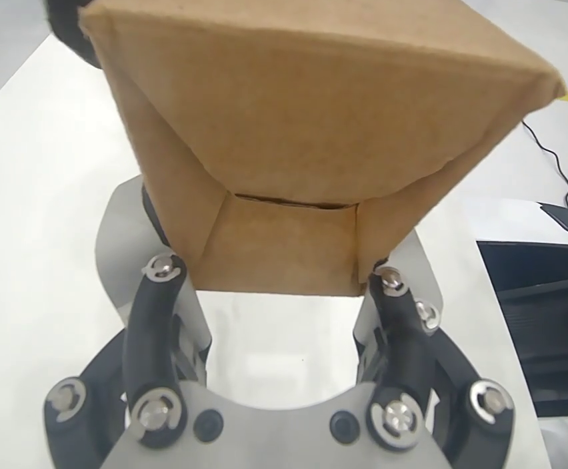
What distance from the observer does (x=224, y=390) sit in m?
0.251

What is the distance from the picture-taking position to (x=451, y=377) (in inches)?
3.14

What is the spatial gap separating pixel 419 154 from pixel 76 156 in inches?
15.34

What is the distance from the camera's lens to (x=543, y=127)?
4.764 ft

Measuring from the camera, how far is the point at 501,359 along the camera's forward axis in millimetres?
288

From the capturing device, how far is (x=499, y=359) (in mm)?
287

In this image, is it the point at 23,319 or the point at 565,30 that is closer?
the point at 23,319

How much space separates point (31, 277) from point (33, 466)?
14.3cm

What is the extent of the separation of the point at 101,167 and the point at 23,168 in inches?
3.22

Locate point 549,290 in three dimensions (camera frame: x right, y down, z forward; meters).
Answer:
(0.531, 0.113, 0.633)

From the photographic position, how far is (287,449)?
0.058 m

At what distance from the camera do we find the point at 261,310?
0.286m

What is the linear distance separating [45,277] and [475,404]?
0.322 metres

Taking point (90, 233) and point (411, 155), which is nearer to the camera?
point (411, 155)

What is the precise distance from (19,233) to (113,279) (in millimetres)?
281

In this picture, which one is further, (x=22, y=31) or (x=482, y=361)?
(x=22, y=31)

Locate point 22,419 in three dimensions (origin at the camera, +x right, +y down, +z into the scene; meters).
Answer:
(-0.185, 0.132, 0.222)

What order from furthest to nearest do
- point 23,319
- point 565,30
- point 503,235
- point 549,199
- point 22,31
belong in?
point 565,30 > point 22,31 > point 549,199 > point 503,235 > point 23,319

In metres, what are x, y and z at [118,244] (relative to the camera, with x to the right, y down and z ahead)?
(-0.051, 0.003, 0.098)

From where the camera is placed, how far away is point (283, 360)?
267 millimetres

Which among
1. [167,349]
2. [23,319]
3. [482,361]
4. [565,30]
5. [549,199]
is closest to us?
[167,349]

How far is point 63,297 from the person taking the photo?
0.268m

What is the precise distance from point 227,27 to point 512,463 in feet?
1.129
